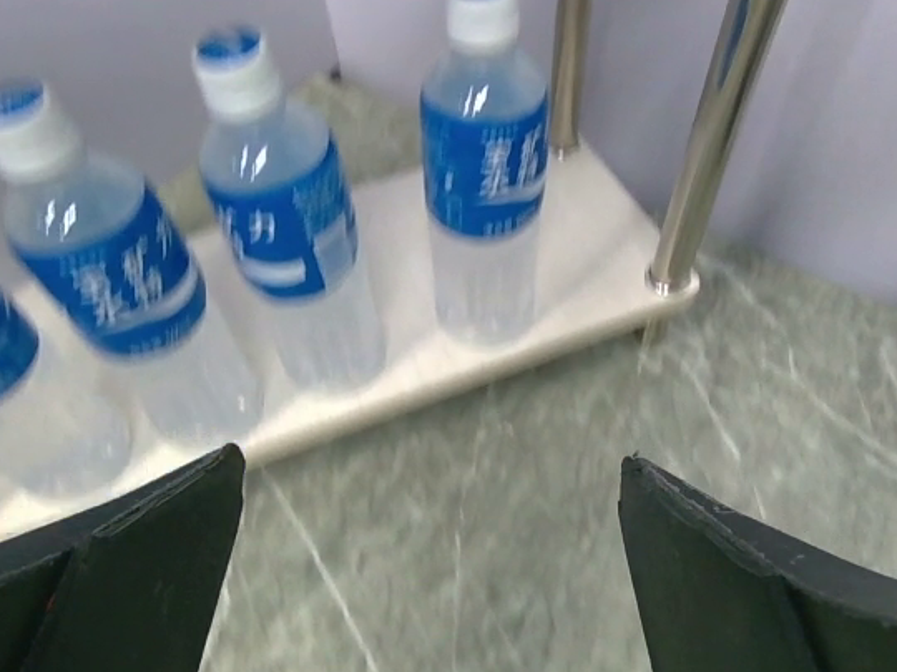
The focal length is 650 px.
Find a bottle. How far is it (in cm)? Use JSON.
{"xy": [276, 186], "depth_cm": 26.9}
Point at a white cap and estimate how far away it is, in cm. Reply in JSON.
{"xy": [24, 133], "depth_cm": 22.6}
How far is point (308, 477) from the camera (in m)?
0.443
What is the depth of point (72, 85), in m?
0.521
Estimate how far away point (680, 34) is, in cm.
48.8
